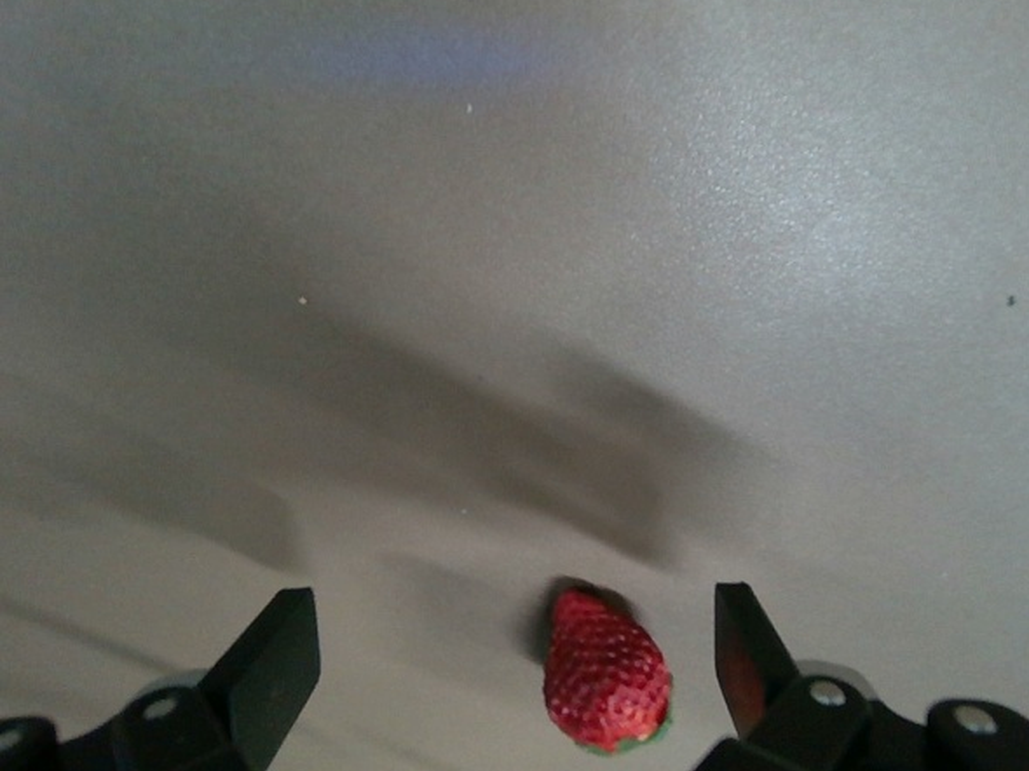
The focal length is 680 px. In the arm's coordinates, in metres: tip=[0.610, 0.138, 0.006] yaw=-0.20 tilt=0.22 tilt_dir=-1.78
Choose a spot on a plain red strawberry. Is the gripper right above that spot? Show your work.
Plain red strawberry: pixel (606, 686)
Going straight down, the gripper lands at: (520, 573)
Gap right in the picture ≈ 0.019 m
Gap up in the picture ≈ -0.010 m
Picture right, in the arm's axes = (cos(yaw), sin(yaw)) = (cos(-0.20), sin(-0.20)) = (0.980, -0.199)
Picture up, in the arm's axes = (-sin(yaw), cos(yaw)) = (0.199, 0.980)
Move = gap right * picture right + gap up * picture up = 0.019 * (0.980, -0.199) + (-0.010) * (0.199, 0.980) = (0.017, -0.014) m
Goal = tip + move = (0.610, 0.138) + (0.017, -0.014) = (0.627, 0.124) m
Length of the move = sqrt(0.017^2 + (-0.014)^2) = 0.022 m
Lined up (within 0.02 m)? 0.022 >= 0.02, so no
